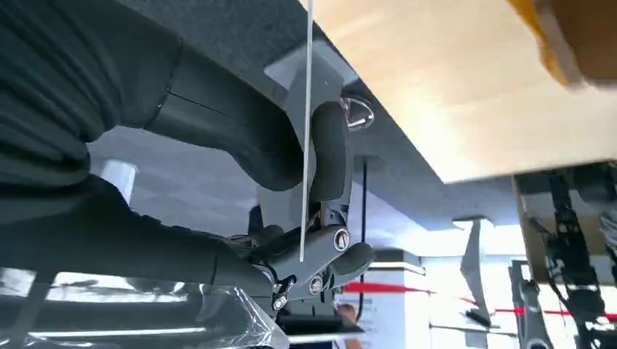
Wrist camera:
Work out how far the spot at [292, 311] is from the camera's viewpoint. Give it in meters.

0.887 m

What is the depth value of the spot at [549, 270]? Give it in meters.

1.515 m

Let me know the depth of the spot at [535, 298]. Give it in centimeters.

149.0 cm

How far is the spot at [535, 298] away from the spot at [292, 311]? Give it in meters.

1.299 m

